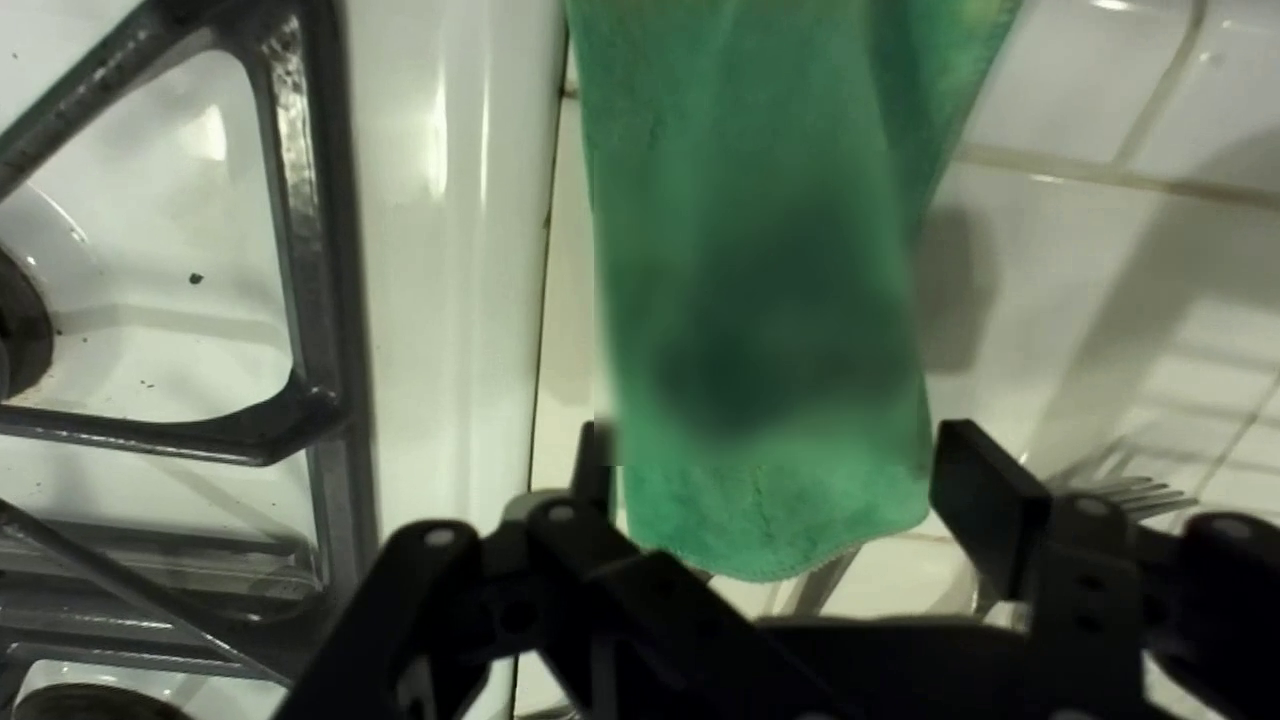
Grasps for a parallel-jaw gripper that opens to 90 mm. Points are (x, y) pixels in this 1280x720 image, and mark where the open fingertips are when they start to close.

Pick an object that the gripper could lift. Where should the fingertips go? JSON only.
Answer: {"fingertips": [[1132, 522], [1172, 456]]}

